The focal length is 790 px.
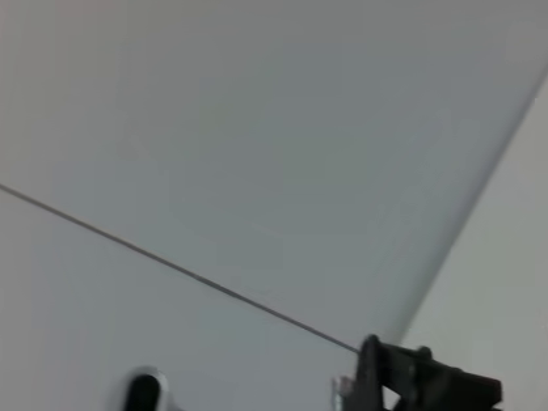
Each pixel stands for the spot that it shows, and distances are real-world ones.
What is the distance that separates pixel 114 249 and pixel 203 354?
13.1 centimetres

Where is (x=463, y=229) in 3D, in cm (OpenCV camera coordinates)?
(19.3, 2.5, 80.3)

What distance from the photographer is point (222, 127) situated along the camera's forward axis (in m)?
0.72

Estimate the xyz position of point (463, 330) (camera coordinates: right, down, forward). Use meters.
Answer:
(0.173, 0.114, 0.719)

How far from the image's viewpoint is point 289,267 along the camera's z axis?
75.3 centimetres

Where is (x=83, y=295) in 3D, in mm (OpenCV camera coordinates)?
(-169, 80, 707)

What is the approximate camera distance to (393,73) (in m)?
0.75

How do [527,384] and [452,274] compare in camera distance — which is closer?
[527,384]

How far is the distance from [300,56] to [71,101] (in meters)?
0.21

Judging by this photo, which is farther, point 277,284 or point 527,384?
point 277,284

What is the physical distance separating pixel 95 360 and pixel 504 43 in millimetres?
491

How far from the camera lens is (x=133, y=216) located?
2.323ft

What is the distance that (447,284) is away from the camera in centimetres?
78.5

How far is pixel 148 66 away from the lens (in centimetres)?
69.5

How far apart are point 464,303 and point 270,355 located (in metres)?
0.19

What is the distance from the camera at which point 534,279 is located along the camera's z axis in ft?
2.15

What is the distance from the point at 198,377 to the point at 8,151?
0.27m

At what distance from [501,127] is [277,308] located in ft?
0.94

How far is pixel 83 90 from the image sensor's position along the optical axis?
2.246ft

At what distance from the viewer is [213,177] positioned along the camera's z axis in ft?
2.37
